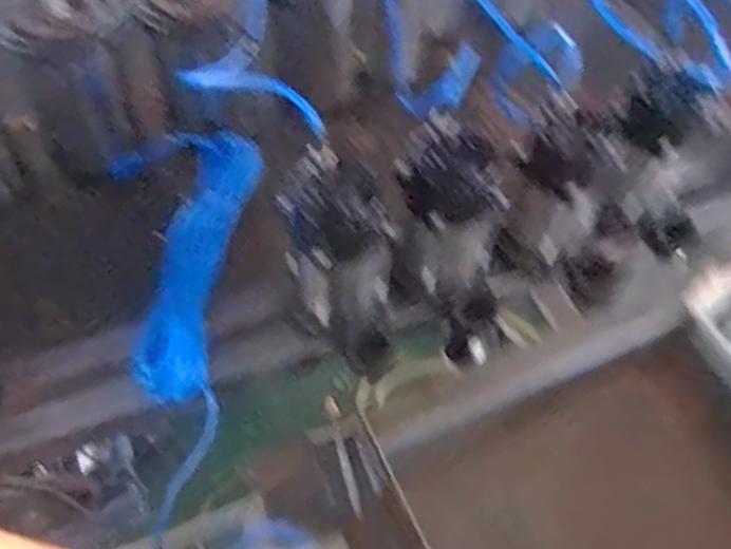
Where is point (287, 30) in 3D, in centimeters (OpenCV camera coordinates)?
(-9.7, -30.5, 86.7)

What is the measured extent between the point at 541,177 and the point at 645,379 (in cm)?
34.4

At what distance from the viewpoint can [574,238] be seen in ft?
2.640

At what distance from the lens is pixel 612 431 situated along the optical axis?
932 mm

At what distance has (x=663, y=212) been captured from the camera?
0.838 m

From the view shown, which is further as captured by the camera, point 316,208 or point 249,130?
point 249,130

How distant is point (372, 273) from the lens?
2.423 feet

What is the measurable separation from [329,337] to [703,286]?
2.013 ft

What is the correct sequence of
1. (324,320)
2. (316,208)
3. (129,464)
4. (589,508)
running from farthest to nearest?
(129,464) → (589,508) → (324,320) → (316,208)

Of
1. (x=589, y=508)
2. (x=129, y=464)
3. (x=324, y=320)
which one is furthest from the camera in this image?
(x=129, y=464)

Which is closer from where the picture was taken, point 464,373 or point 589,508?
point 464,373

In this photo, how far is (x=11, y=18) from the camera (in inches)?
30.69

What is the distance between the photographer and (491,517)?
3.186 ft

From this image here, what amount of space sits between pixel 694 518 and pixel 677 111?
19.89 inches

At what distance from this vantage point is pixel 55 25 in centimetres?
76.7

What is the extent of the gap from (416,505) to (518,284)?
0.370 m

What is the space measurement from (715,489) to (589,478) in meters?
0.152

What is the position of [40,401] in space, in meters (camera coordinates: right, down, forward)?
(-0.333, 0.131, 0.714)

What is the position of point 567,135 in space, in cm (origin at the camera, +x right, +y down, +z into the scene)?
(20.6, -14.1, 70.9)

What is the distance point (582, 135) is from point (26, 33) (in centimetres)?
59.8

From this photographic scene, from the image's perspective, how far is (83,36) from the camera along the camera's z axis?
78.0cm

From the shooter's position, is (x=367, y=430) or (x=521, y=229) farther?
(x=521, y=229)

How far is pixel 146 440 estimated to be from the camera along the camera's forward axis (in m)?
1.390
